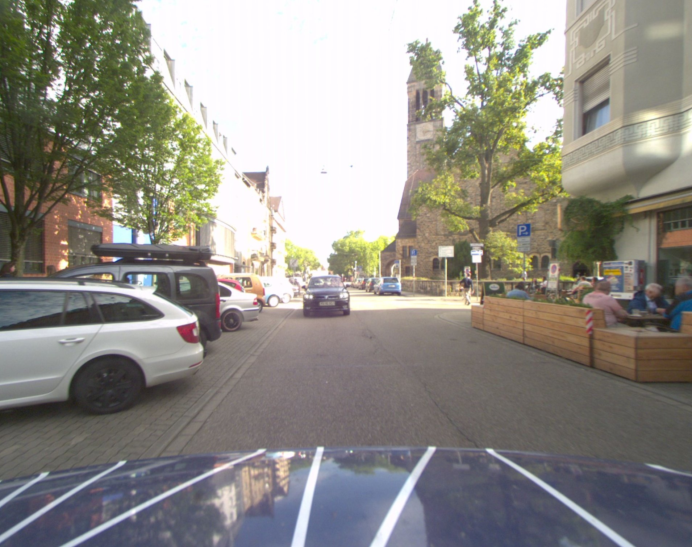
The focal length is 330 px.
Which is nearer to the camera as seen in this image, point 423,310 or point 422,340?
point 422,340

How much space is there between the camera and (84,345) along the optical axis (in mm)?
3284

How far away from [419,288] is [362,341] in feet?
70.9

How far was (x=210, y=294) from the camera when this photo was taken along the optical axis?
6.12m

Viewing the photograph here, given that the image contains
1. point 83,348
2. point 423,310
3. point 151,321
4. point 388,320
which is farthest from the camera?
point 423,310

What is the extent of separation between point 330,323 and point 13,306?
892cm

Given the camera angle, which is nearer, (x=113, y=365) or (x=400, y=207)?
(x=113, y=365)

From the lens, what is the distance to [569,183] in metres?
10.7

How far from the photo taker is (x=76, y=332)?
326 cm

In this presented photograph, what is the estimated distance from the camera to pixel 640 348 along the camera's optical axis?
4.75m

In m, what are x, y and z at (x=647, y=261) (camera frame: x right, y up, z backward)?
(7.60, 0.29, -9.03)

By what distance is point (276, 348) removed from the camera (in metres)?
7.74

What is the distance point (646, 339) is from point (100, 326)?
7.39 metres

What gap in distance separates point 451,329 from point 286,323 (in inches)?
216

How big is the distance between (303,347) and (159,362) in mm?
4350

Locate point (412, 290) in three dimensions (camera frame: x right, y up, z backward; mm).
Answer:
(6114, -1602, -31609)

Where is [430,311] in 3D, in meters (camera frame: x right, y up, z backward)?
(3.64, -1.70, -14.86)

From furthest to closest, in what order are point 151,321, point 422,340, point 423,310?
1. point 423,310
2. point 422,340
3. point 151,321

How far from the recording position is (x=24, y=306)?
10.3 feet

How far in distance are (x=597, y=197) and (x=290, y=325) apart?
33.0ft

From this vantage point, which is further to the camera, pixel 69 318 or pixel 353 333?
pixel 353 333

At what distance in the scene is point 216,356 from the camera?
6.64m

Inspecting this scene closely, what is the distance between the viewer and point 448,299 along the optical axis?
2220 cm
